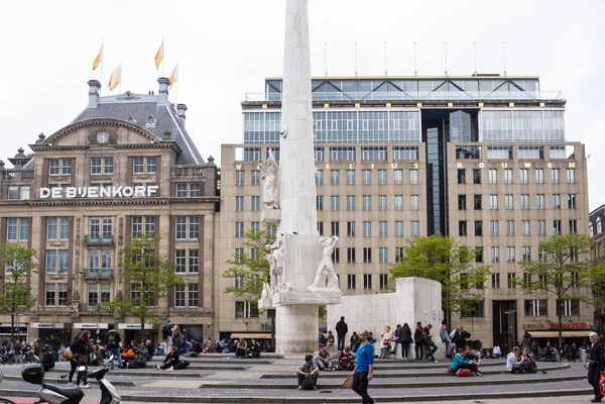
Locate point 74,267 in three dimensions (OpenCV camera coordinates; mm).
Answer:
(-21157, 6025, 75500)

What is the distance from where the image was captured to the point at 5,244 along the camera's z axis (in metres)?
71.3

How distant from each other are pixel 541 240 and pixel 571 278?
7.62m

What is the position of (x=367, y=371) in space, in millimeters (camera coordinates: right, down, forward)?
(1284, 3335, 16094)

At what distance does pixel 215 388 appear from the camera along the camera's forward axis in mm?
21812

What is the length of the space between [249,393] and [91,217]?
194ft

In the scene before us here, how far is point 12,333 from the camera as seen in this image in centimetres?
6700

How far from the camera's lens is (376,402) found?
18844 millimetres

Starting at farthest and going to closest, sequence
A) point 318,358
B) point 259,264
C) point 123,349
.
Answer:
point 259,264
point 123,349
point 318,358

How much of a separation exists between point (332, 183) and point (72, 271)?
84.7 ft

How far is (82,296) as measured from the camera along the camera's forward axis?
2953 inches

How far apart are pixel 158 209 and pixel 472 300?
29536mm

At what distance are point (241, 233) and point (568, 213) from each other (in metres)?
31.3

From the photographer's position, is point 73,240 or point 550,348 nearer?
point 550,348

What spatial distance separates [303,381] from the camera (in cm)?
2134

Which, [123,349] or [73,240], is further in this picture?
[73,240]

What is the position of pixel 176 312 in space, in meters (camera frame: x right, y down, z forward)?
(-11.42, 10.04, 74.12)

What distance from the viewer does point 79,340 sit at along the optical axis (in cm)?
2284

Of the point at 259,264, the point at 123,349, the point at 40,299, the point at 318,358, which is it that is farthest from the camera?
the point at 40,299

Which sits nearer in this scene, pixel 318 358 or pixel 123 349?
pixel 318 358

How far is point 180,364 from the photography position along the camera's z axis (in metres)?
27.5

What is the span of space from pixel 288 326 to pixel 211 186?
154ft

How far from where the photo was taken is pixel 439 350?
104 feet
